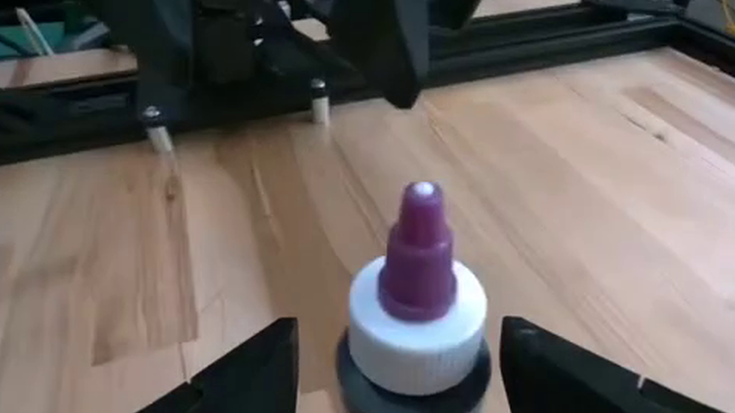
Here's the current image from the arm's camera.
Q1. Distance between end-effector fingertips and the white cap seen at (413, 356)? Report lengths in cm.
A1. 2.0 centimetres

